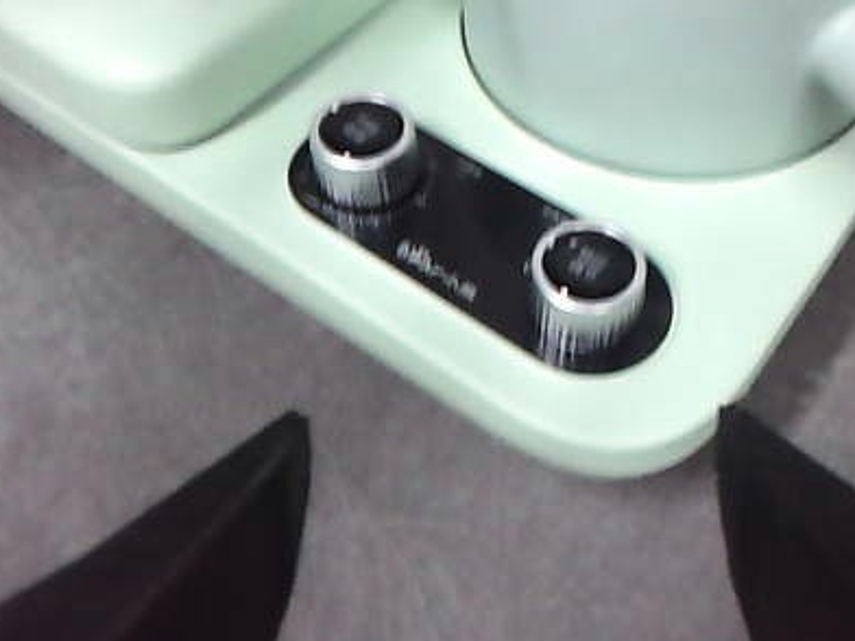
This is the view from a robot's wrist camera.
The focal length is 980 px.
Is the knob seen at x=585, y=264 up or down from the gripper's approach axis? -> Go down.
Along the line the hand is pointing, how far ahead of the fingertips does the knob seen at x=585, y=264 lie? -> About 14.8 cm, forward only.
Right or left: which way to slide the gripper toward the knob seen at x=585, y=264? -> That's right.
